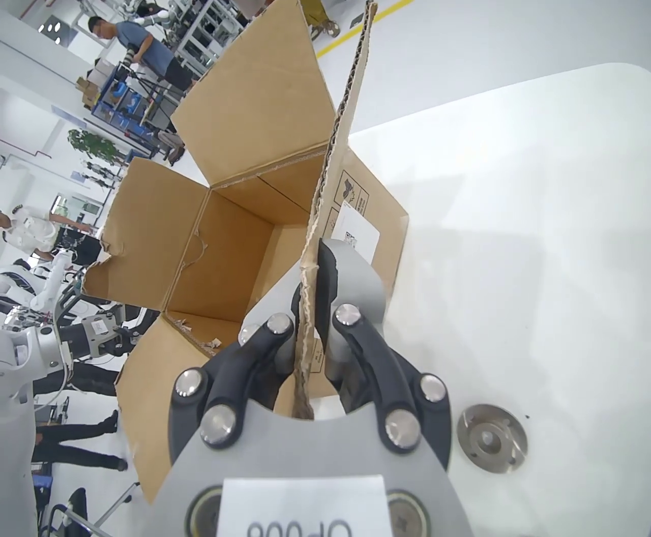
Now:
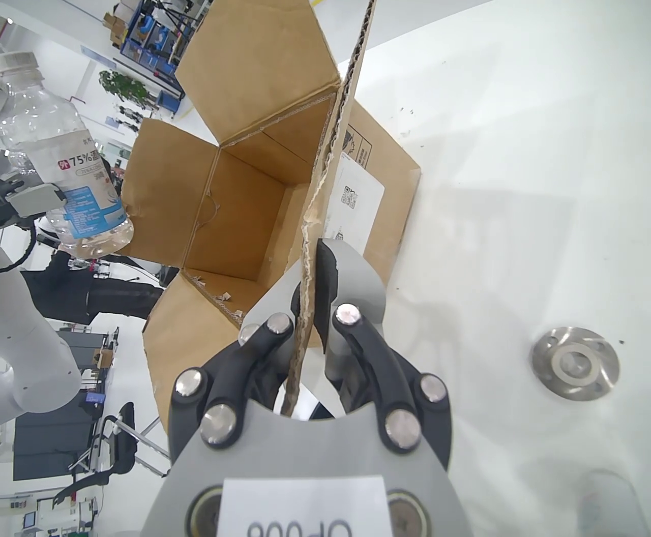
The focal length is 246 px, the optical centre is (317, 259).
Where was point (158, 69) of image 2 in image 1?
[130, 130]
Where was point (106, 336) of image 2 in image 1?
[54, 408]
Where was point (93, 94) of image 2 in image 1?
[60, 150]
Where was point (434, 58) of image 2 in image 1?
[366, 161]
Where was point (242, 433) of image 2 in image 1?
on the gripper
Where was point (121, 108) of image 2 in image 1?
[88, 163]
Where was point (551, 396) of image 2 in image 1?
[472, 466]
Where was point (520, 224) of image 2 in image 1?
[437, 309]
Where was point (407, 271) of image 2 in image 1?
hidden
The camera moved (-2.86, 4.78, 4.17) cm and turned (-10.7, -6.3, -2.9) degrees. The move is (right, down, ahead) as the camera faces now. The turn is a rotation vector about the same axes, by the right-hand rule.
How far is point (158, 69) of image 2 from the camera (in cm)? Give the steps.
Same point in image 1: (130, 130)
Lens distortion: too large to triangulate
Depth by eye: about 415.4 cm
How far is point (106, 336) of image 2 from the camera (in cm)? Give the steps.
Same point in image 1: (54, 408)
Lens distortion: too large to triangulate
Depth by eye: about 389.2 cm
